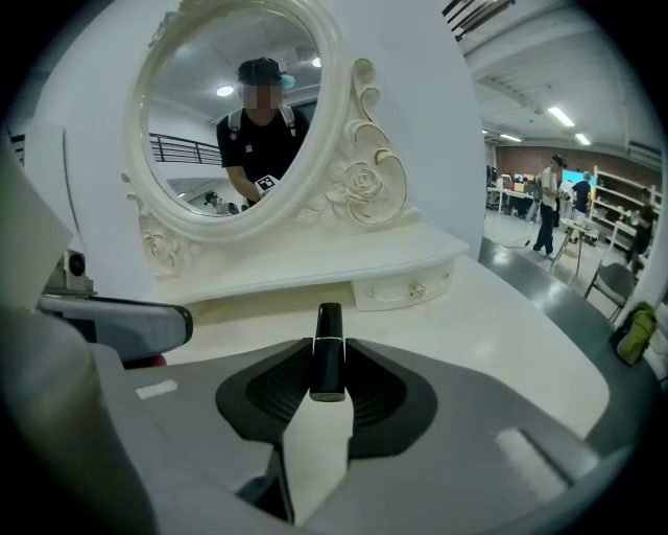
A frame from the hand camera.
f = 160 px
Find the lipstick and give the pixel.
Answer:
(328, 344)
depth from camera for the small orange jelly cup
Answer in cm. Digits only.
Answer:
Not in frame
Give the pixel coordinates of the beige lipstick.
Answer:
Beige lipstick not found
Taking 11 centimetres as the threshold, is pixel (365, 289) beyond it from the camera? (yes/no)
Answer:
Yes
